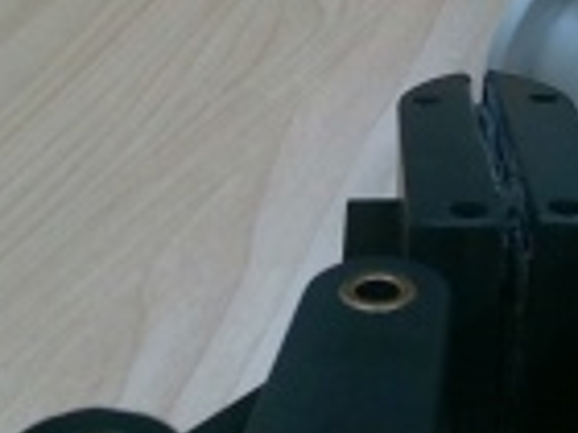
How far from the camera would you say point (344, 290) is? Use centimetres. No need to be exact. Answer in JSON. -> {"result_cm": 8}
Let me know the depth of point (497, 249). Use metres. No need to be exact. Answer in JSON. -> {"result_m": 0.08}
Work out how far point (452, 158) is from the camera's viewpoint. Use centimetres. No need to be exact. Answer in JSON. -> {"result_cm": 9}
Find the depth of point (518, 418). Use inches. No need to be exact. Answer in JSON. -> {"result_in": 3}
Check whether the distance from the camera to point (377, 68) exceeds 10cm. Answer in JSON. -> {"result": true}
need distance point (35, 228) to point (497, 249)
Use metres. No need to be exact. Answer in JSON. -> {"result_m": 0.17}
